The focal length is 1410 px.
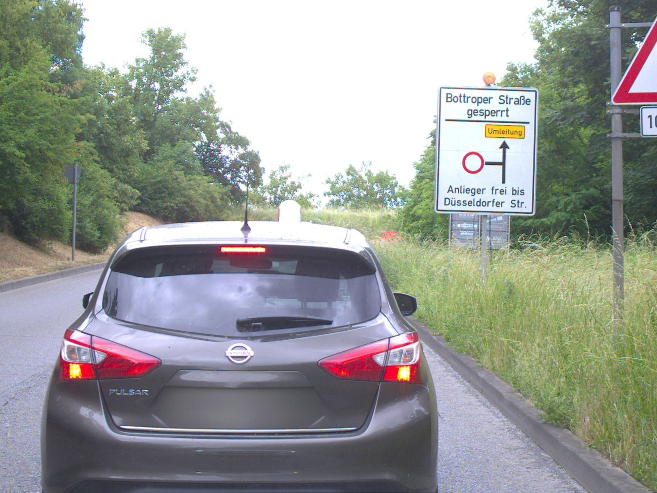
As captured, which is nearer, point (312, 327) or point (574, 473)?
point (312, 327)

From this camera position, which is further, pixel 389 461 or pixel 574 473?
pixel 574 473

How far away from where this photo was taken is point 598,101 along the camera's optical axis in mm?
38832

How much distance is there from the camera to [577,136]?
1342 inches

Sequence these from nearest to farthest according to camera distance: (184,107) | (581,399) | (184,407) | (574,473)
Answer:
(184,407) → (574,473) → (581,399) → (184,107)

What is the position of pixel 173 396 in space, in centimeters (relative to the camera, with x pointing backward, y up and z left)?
(-583, -62, 64)

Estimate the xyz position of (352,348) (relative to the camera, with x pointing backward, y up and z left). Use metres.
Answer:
(-5.87, -0.42, -0.10)

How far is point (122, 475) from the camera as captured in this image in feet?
18.8

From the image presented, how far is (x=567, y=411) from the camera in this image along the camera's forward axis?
9621 millimetres

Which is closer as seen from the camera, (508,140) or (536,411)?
(536,411)

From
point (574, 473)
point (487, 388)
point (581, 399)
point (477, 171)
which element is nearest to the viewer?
point (574, 473)

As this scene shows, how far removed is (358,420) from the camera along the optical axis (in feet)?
19.1

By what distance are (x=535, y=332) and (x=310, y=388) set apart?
714cm

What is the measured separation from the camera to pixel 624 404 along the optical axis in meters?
8.65

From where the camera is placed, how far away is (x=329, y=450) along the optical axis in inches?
228

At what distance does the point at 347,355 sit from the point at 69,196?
37547 mm

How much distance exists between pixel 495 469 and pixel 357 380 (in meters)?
3.15

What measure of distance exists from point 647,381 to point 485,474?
1.15 metres

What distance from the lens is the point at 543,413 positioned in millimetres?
10393

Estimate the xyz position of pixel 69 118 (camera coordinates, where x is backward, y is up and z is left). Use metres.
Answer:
(-34.94, 3.16, 6.44)

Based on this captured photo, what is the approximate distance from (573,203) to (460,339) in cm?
1727

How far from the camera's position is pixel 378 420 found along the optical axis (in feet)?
19.3

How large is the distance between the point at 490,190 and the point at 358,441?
16.6m
